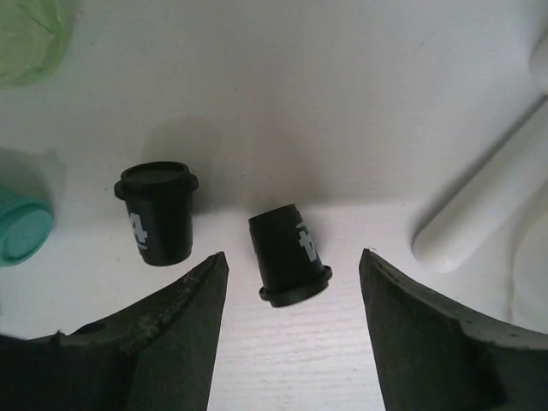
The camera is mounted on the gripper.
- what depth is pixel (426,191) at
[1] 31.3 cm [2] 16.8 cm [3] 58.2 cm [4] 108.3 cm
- [2]
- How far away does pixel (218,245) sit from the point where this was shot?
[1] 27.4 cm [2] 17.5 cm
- [2]
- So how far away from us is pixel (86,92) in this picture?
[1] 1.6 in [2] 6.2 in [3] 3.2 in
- [2]
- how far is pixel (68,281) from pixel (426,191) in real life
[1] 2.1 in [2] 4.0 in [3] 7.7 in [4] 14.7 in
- [3]
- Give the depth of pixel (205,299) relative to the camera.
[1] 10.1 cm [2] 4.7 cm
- [1]
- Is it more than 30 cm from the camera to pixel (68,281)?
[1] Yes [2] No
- [2]
